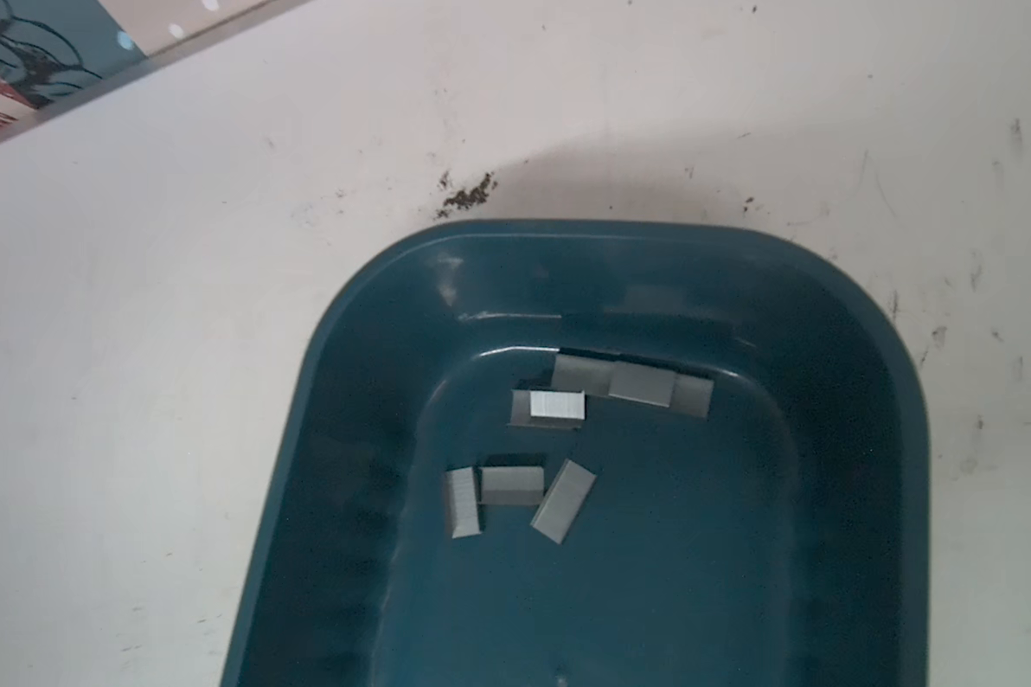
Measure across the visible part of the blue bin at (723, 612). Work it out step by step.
Actual size ≈ 16.5 cm
Opposite edges: (248, 576), (927, 582)
Apparent size = √((927 − 248)² + (582 − 576)²) = 679 px
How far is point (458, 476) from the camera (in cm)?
21.9
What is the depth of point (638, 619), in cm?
19.5
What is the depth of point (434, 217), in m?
0.256
